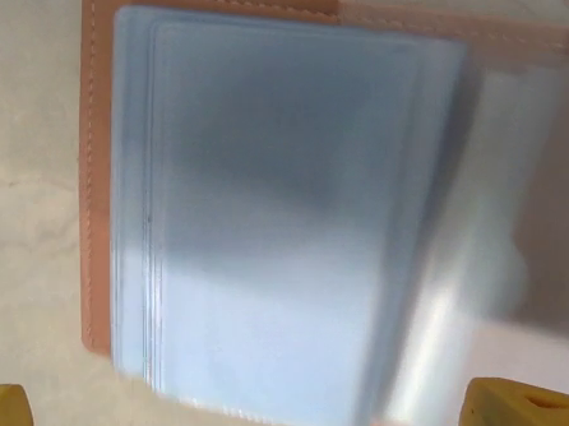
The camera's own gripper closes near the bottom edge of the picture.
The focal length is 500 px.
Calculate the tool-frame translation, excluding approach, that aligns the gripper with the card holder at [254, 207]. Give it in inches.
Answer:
0.1 inches to the right / 1.0 inches up
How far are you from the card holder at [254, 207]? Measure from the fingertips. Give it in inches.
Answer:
1.7 inches
